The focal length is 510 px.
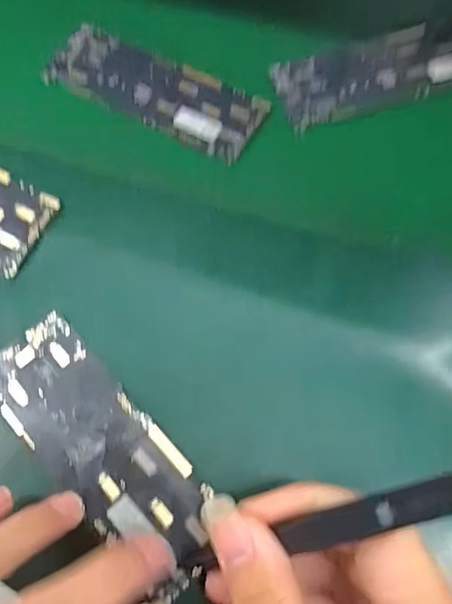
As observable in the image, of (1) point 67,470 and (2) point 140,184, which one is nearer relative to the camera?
(1) point 67,470

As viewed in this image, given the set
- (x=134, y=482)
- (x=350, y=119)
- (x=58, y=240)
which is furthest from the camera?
(x=350, y=119)

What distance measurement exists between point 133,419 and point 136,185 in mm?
121

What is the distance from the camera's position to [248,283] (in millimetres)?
236

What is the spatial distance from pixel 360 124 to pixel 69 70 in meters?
0.166

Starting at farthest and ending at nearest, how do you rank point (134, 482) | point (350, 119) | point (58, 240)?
point (350, 119) → point (58, 240) → point (134, 482)

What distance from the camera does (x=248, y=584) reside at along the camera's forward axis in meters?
0.149

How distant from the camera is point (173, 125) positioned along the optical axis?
281 mm

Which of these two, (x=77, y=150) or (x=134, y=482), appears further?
(x=77, y=150)

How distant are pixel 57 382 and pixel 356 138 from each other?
196 mm

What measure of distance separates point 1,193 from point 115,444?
0.136 m

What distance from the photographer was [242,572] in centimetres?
15.1

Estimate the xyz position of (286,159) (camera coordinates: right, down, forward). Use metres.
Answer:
(0.030, -0.073, 0.272)

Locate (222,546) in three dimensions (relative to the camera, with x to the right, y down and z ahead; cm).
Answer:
(-0.1, 7.6, 15.5)

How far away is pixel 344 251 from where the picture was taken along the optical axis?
0.799 ft

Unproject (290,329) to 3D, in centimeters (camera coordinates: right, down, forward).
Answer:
(2.8, 1.2, 22.6)

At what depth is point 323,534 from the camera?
151 millimetres

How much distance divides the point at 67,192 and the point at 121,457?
13.3cm

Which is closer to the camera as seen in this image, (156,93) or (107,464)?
(107,464)

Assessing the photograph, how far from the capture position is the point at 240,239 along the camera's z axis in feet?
0.813

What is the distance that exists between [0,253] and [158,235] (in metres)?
0.076

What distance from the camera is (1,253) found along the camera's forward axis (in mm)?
237

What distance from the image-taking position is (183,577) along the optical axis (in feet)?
0.614
